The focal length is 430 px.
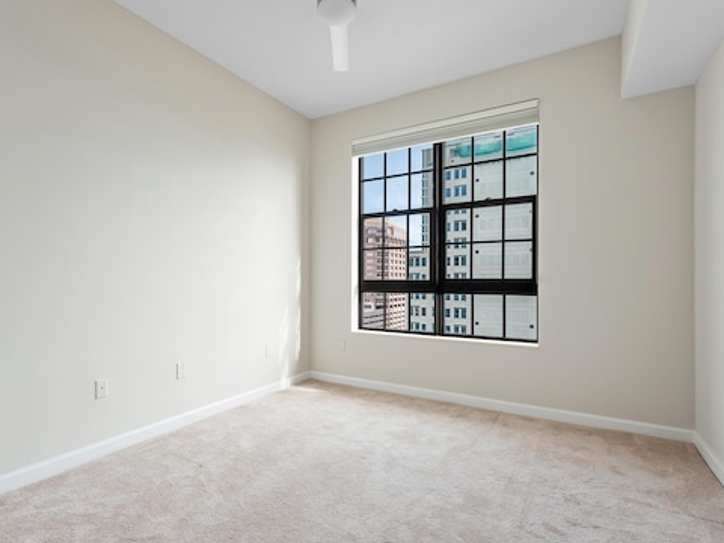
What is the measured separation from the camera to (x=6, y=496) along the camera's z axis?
1.90 m

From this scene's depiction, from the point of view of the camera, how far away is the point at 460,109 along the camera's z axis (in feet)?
11.8

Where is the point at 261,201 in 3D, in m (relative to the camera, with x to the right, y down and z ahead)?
(-0.89, -0.62, 3.69)

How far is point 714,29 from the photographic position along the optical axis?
229 centimetres

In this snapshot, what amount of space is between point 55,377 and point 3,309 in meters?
0.45

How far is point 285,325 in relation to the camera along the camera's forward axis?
4.00 m

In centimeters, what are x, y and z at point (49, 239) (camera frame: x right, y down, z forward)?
(-168, -17, 215)

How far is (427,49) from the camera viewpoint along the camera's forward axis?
3.10 meters

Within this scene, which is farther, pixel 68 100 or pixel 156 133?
pixel 156 133

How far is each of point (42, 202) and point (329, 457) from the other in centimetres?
212

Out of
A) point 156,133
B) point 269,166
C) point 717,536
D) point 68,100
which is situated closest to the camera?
point 717,536

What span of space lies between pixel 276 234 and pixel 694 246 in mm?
3045

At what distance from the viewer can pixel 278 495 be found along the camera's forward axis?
2.03 m

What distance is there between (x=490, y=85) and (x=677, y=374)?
243 centimetres

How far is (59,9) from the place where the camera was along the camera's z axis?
220 cm

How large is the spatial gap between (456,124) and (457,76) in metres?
0.37

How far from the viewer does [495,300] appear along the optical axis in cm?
365

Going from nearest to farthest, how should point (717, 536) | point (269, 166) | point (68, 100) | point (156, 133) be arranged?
point (717, 536) → point (68, 100) → point (156, 133) → point (269, 166)

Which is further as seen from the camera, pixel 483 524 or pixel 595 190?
pixel 595 190

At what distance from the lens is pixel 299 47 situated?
3.03 meters

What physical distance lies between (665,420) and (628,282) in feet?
2.98

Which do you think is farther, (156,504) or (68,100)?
(68,100)

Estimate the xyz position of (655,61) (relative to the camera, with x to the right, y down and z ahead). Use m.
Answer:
(1.65, -1.19, 2.57)
